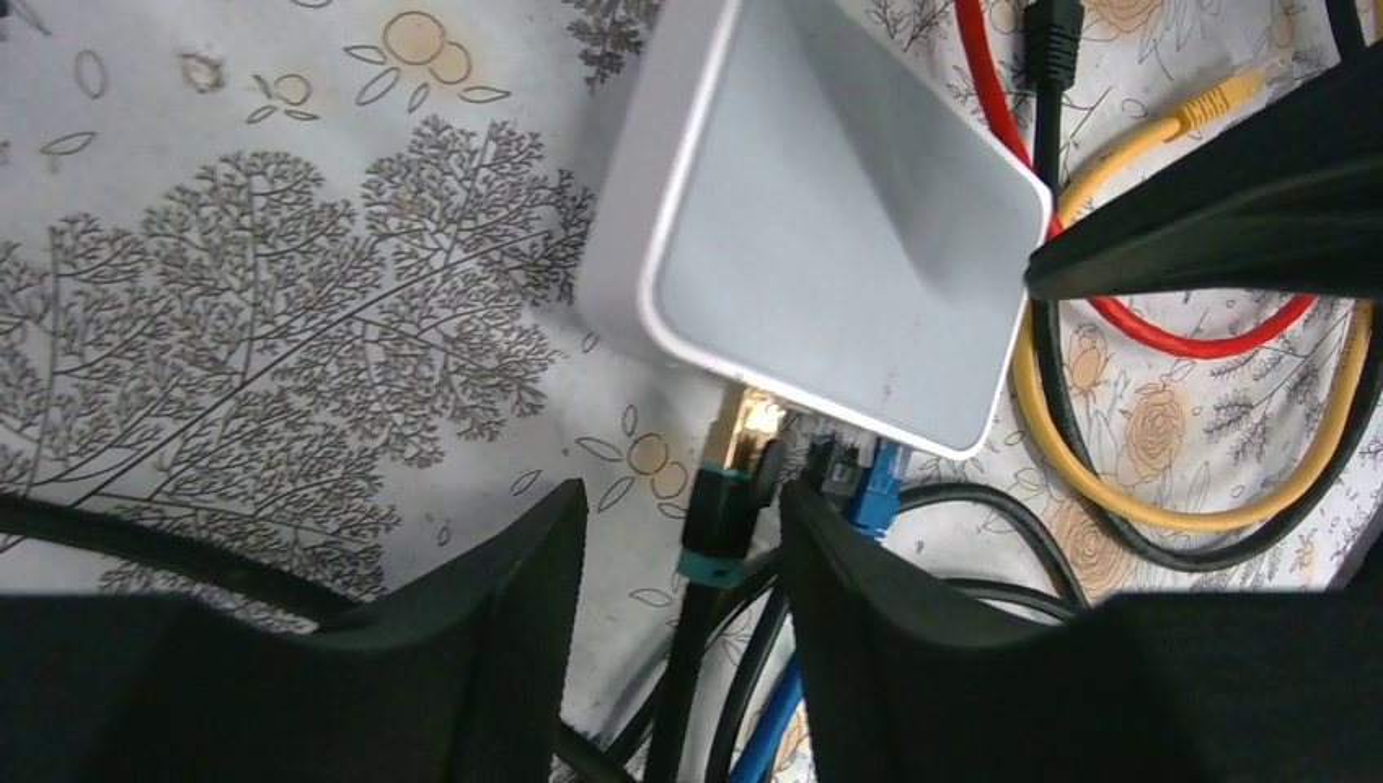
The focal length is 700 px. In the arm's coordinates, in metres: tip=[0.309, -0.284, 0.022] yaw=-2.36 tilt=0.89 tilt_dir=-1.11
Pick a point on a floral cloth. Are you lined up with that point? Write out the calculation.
Floral cloth: pixel (309, 379)
Spot straight below the gripper: (684, 487)
Offset right in the image ≈ -0.072 m
Offset up in the image ≈ 0.023 m
Image right, in the arm's axes = (cos(yaw), sin(yaw)) = (cos(-2.36), sin(-2.36)) = (-0.710, -0.704)
Image up, in the arm's axes = (-sin(yaw), cos(yaw)) = (0.704, -0.710)
Move = offset right × image right + offset up × image up = -0.072 × (-0.710, -0.704) + 0.023 × (0.704, -0.710) = (0.067, 0.034) m
Goal = tip + move = (0.309, -0.284) + (0.067, 0.034) = (0.376, -0.250) m
Length of the move = √(0.067² + 0.034²) = 0.075 m
Lined up (within 0.02 m)? 0.075 ≥ 0.02, so no
